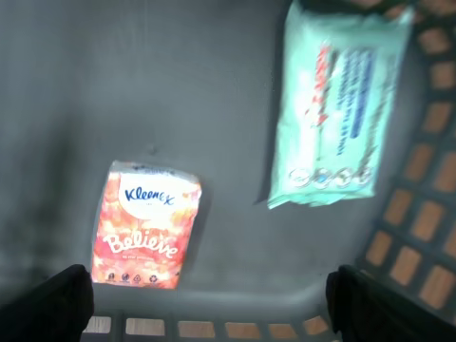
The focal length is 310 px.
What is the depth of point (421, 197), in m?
0.211
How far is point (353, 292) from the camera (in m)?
0.083
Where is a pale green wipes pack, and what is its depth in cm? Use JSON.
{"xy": [343, 53], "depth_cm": 17.4}
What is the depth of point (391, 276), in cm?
22.2
